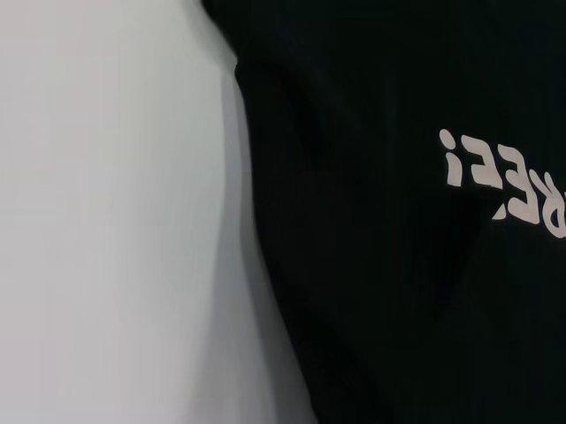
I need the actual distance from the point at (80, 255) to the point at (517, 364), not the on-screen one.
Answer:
232mm.
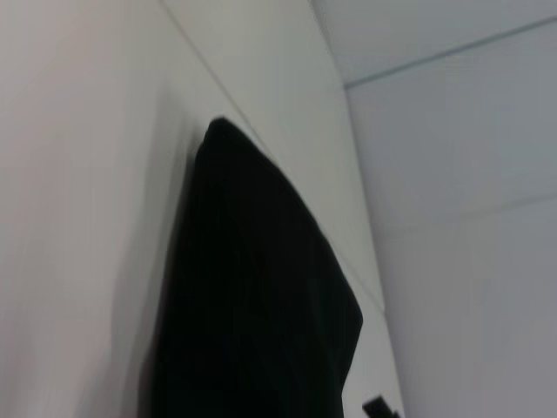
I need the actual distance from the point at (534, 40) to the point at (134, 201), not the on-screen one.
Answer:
1012mm.
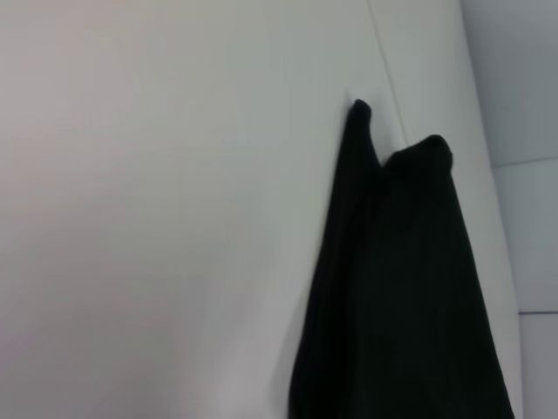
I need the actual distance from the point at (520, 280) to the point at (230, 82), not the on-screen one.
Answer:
1137mm.
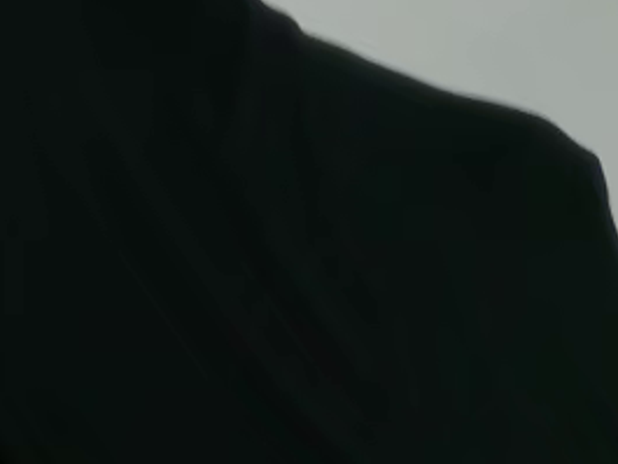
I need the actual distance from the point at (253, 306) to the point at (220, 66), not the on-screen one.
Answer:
112mm.
